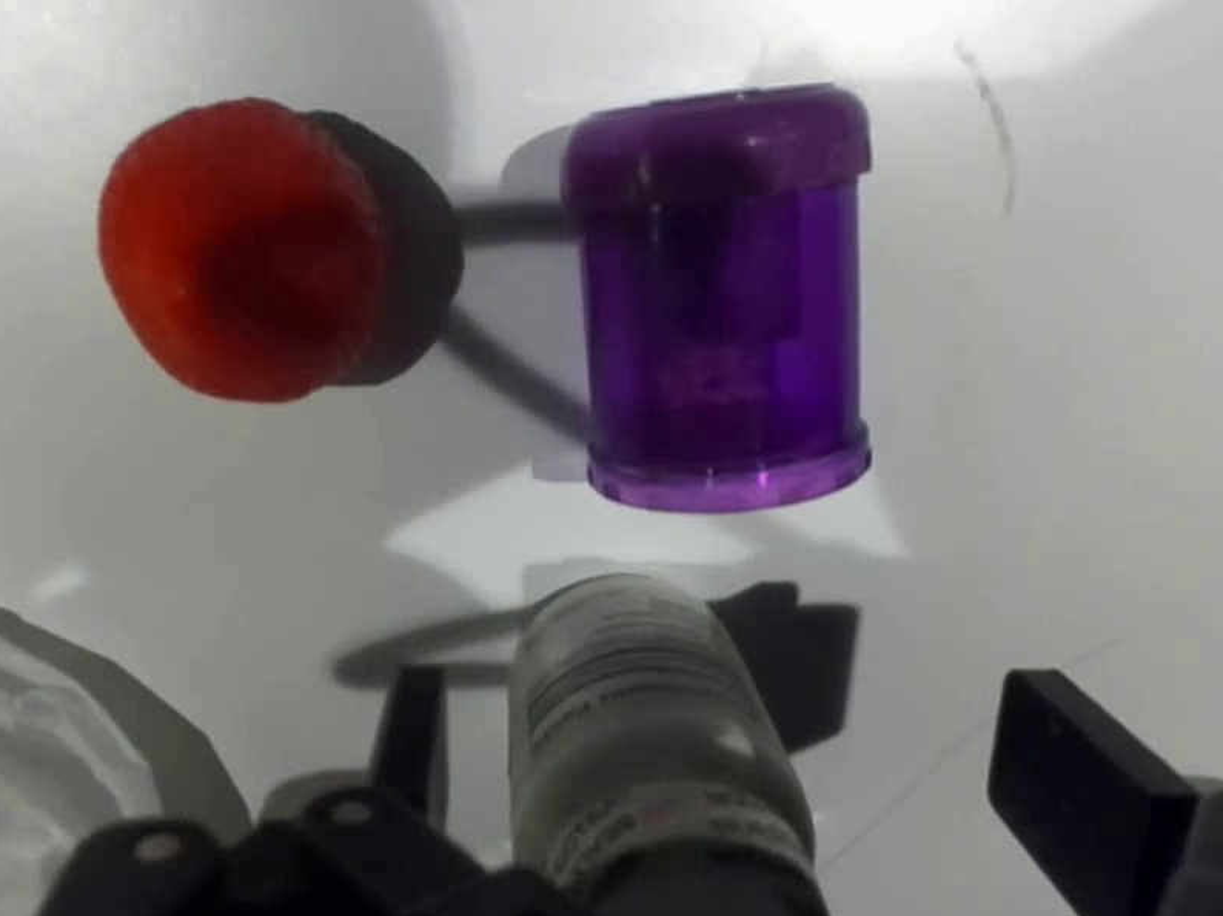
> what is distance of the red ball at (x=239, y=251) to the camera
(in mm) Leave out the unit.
161
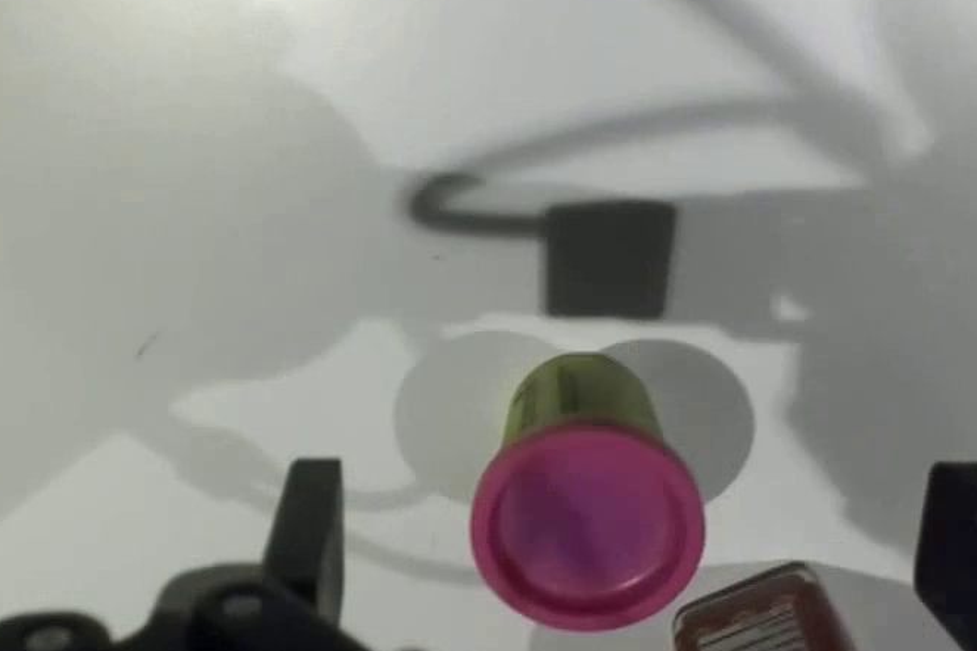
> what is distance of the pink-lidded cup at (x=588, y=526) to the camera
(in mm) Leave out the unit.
239
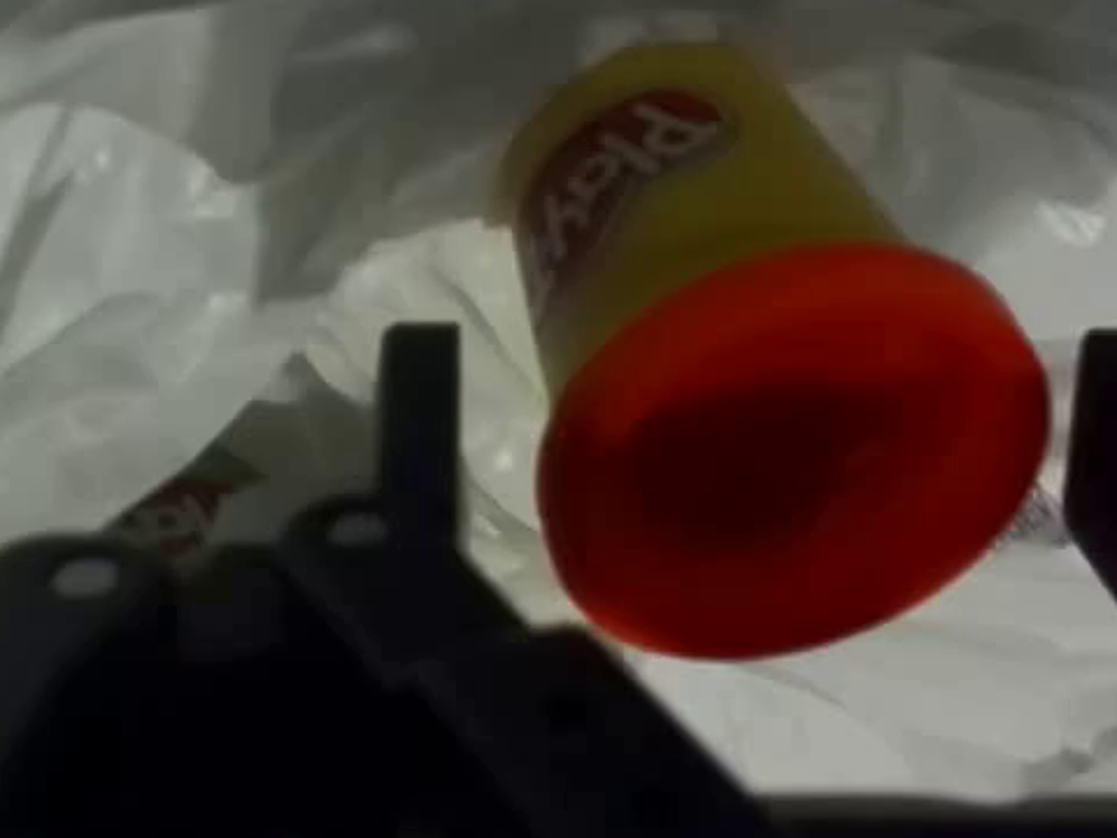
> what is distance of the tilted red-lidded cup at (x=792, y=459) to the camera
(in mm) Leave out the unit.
172
